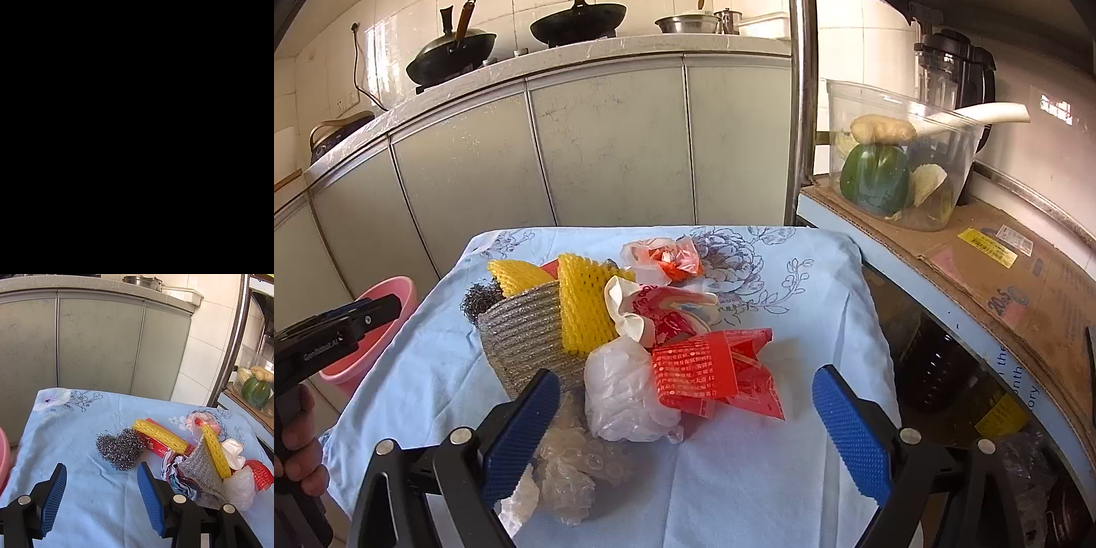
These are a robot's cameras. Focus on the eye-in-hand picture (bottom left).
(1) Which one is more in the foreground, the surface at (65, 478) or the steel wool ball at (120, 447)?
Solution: the surface at (65, 478)
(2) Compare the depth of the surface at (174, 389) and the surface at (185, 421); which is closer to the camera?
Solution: the surface at (185, 421)
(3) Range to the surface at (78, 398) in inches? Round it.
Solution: 13 in
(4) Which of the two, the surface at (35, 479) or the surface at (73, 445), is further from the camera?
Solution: the surface at (73, 445)
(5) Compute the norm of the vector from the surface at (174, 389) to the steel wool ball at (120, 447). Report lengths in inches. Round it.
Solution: 40 in
